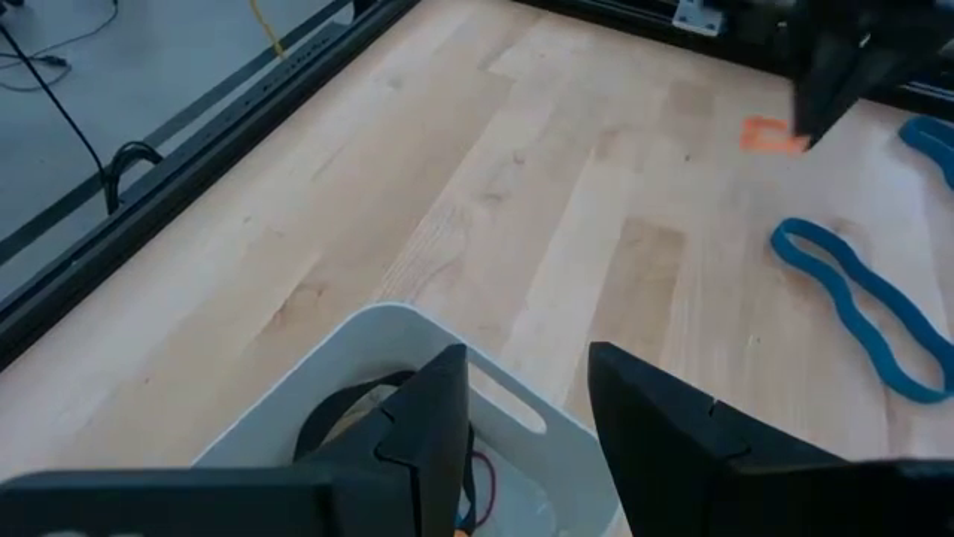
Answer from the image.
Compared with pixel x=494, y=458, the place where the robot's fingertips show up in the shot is higher.
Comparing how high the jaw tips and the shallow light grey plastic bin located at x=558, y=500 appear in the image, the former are higher.
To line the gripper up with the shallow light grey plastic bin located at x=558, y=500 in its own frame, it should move 2.9 centimeters right and 13.7 centimeters down.
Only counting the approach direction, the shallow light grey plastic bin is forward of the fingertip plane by 9.4 centimeters.
